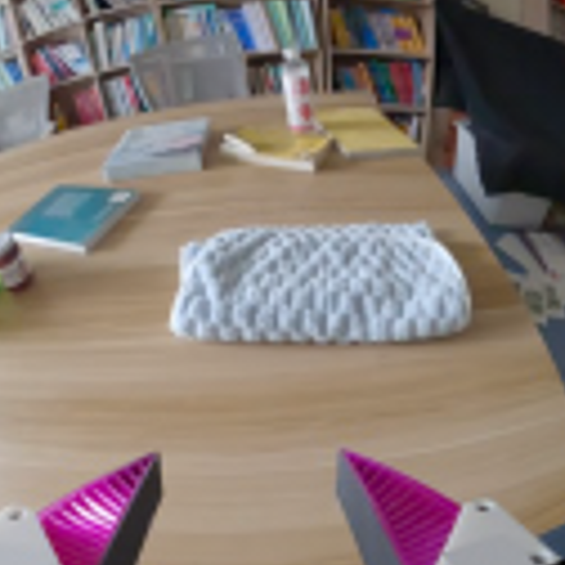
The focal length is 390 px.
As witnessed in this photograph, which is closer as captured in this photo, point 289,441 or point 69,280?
point 289,441

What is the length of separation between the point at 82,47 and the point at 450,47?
1.92 metres

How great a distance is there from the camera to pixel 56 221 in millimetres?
638

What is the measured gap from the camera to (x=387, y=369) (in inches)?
16.18

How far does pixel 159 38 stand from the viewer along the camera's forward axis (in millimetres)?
1662

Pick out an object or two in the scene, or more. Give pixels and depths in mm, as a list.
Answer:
- pale blue-white towel [325, 280]: 460 mm
- black cloth [535, 105]: 1506 mm
- blue book [73, 221]: 631 mm
- round wooden table [163, 383]: 405 mm
- small cup [15, 262]: 496 mm

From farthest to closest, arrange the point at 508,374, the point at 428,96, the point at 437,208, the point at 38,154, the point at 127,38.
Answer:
the point at 428,96, the point at 127,38, the point at 38,154, the point at 437,208, the point at 508,374

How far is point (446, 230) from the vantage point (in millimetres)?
593

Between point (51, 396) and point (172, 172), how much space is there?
522 mm

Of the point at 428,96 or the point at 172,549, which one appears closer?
the point at 172,549

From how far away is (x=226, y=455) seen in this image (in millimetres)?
343

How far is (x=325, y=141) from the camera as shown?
787 millimetres

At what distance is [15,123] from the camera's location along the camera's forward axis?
170.7cm

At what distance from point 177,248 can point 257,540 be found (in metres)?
0.43

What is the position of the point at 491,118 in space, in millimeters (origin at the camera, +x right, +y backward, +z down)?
(1017, -1561, -790)

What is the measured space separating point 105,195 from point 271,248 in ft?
1.29

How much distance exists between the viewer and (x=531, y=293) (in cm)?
146.3

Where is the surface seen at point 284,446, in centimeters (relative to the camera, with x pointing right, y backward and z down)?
(0.5, -35.0, 15.4)
